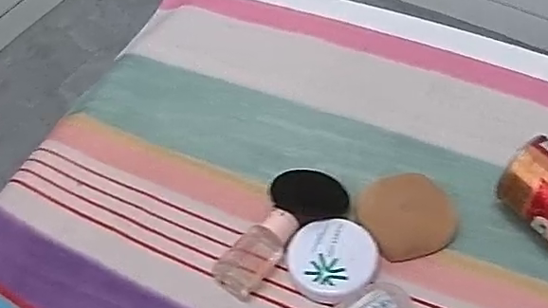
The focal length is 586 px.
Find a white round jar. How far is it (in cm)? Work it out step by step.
Position in the image: (333, 263)
Endpoints: (301, 292), (364, 229)
Size in pixels = √((364 - 301)² + (292 - 229)²) = 89 px
Real size ≈ 5.8 cm
Distance from the camera = focal length × real size / size in pixels = 586 × 5.8 / 89 = 38.2 cm
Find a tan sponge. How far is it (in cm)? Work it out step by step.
Position in the image: (410, 216)
Endpoints: (381, 176), (435, 253)
Size in pixels = √((435 - 381)² + (253 - 176)²) = 94 px
Real size ≈ 6.5 cm
Distance from the camera = focal length × real size / size in pixels = 586 × 6.5 / 94 = 40.5 cm
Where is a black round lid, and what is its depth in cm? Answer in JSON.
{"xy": [307, 190], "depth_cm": 40.0}
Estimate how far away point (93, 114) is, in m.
0.468
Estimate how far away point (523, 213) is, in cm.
37.5
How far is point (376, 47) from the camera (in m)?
0.520
